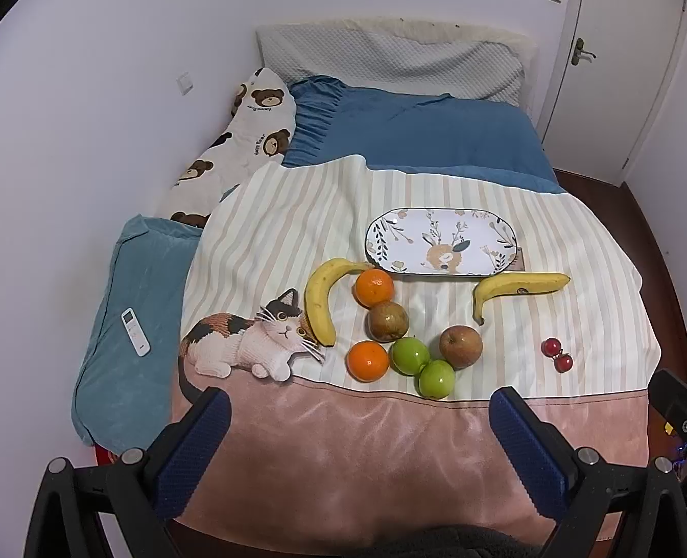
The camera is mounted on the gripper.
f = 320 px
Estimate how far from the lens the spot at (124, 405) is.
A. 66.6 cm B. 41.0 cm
A
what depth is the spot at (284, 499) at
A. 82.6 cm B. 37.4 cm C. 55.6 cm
B
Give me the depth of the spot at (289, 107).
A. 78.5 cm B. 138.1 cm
B
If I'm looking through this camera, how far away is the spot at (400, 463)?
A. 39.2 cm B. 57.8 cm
A
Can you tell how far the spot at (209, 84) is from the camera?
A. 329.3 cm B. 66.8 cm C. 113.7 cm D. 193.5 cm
C
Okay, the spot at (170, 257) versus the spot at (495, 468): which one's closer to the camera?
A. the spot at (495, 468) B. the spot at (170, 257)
A
